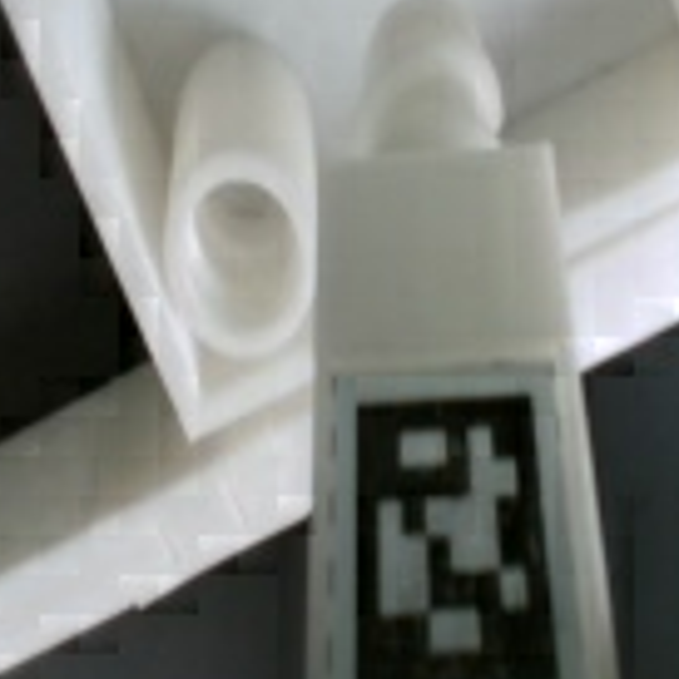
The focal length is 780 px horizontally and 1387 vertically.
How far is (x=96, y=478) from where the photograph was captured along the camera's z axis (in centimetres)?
21.7

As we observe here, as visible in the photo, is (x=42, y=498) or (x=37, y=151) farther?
(x=42, y=498)

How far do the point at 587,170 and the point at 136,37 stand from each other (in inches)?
4.11

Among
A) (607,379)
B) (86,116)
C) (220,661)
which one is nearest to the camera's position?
(86,116)

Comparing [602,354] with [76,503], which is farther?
[76,503]

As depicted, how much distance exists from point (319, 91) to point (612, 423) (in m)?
0.116

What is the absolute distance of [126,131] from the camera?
0.589ft

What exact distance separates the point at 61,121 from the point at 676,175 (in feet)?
0.431

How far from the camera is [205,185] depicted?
0.173m

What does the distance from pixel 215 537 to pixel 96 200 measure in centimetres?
6.6

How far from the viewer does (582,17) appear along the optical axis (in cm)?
18.5

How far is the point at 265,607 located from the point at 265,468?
0.253 ft

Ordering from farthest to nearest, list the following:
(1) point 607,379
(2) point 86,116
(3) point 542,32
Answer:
(1) point 607,379 → (3) point 542,32 → (2) point 86,116

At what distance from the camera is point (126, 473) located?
0.702 feet

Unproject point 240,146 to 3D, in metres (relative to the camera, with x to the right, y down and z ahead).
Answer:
(-0.021, -0.023, 0.169)

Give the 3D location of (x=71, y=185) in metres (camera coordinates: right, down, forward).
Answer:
(-0.066, -0.021, 0.202)

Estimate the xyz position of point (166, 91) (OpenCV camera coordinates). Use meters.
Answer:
(-0.041, -0.033, 0.190)

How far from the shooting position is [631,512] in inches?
10.26

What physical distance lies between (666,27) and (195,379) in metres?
0.124

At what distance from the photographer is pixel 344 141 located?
198mm

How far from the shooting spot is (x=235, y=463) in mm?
202

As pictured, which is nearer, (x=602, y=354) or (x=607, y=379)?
(x=602, y=354)

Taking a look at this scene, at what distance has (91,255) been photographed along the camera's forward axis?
211 mm
